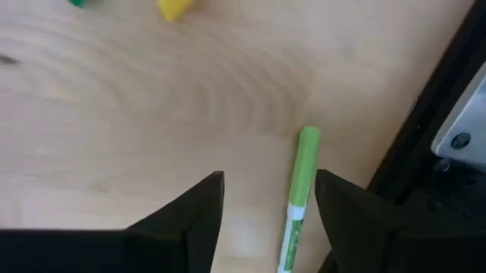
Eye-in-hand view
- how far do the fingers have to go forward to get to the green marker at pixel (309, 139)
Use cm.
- ~5.1 cm.
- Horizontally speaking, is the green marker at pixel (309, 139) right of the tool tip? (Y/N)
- Y.
